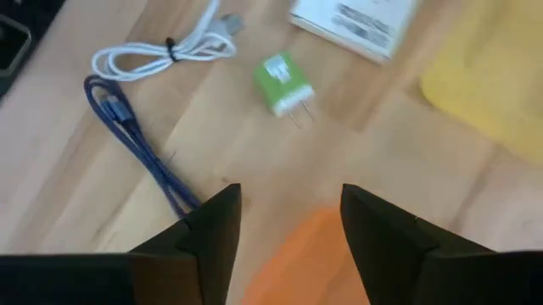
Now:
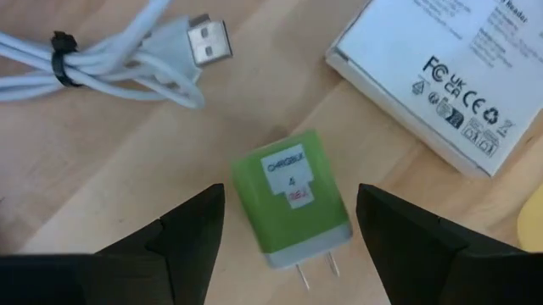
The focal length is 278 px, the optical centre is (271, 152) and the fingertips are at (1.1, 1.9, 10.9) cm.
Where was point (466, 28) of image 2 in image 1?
out of view
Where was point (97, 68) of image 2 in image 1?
[187, 48]
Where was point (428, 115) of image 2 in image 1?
[347, 35]
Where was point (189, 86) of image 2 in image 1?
[229, 46]
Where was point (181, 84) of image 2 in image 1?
[225, 45]
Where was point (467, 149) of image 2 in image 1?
[372, 47]
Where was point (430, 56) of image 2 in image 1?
[341, 4]
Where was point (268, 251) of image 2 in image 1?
[270, 106]
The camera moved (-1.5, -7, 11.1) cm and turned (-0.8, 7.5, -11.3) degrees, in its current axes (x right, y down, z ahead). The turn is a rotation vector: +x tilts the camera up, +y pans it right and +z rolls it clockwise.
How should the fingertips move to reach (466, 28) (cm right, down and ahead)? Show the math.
Same point in image 1: out of view, so can't triangulate
Depth ≈ 11.1 cm
Right of the camera ≈ 7.9 cm
Down from the camera ≈ -5.1 cm
From the fingertips = (right, down, depth) - fingertips = (7.9, -5.1, 11.1) - (1.1, 1.9, 10.9) = (6.8, -7.0, 0.2) cm
Would the fingertips close on that exact spot? no
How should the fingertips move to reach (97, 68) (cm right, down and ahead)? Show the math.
Same point in image 1: (187, 48)
Lens distortion: small
Corrected for the turn = (187, 48) rotated by (0.8, -7.5, 11.3) degrees = (169, 20)
Shift in x = 169 - 97 = 72 px
Pixels from centre = 169 - 271 = -102 px
Depth = (focal length * move right - pixels from centre * move ahead) / shift = (278 * (-1.5) - (-102) * 11.1) / 72 = (-417 - (-1132.2)) / 72 = 715.2 / 72 = 9.9 cm
Right of the camera ≈ -6.3 cm
Down from the camera ≈ -3.1 cm
From the fingertips = (right, down, depth) - fingertips = (-6.3, -3.1, 9.9) - (1.1, 1.9, 10.9) = (-7.4, -5.0, -1.0) cm
Would the fingertips close on that exact spot? no
